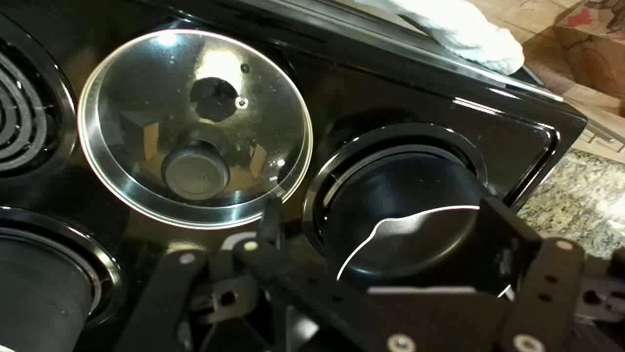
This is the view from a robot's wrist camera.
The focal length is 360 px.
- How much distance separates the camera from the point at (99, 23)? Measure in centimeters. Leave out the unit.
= 29.0
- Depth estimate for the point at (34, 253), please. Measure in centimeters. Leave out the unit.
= 38.4
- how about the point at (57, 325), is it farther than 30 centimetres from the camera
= Yep
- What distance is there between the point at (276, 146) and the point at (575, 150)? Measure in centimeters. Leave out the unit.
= 44.5
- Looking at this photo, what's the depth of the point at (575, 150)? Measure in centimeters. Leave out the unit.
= 51.8
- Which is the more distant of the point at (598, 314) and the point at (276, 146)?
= point at (276, 146)
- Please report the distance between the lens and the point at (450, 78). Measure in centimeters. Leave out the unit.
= 35.6
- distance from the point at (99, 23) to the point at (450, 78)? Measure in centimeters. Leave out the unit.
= 31.7
